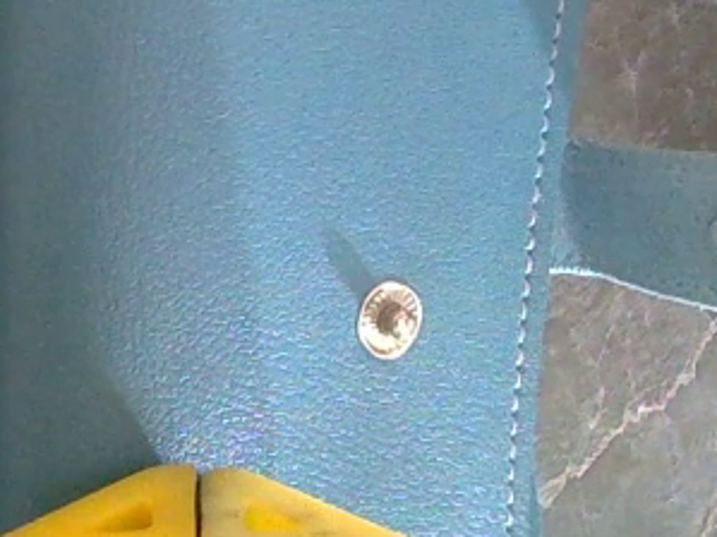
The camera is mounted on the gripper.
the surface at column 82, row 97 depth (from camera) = 84 millimeters
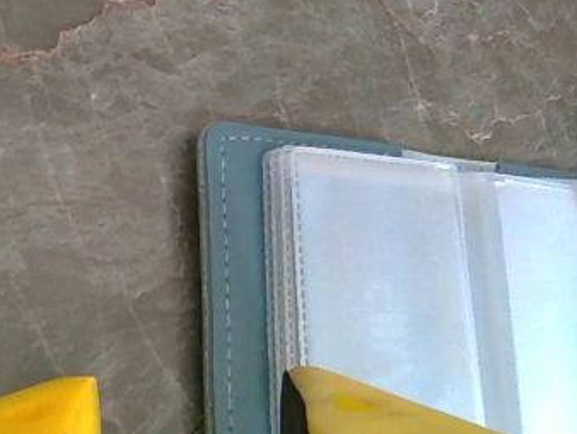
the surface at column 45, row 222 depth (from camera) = 109 millimeters
